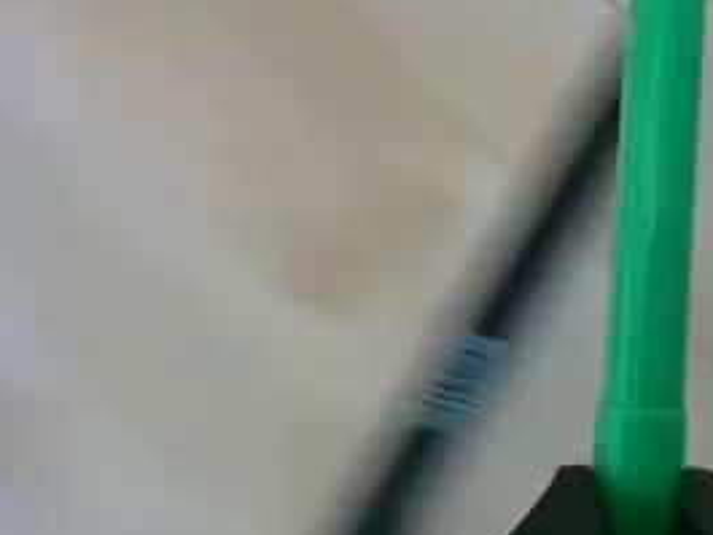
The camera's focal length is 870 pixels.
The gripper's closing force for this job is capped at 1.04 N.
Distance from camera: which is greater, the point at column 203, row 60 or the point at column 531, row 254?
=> The point at column 203, row 60.
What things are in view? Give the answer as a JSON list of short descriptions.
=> ["green pen-like object", "dark rod-like object with a light blue striped band", "black gripper parts", "pale beige surface"]
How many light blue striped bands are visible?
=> One
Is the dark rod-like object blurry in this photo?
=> Yes, it is blurry.
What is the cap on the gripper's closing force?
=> 1.04 N
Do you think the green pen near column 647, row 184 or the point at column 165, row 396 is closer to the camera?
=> The green pen near column 647, row 184.
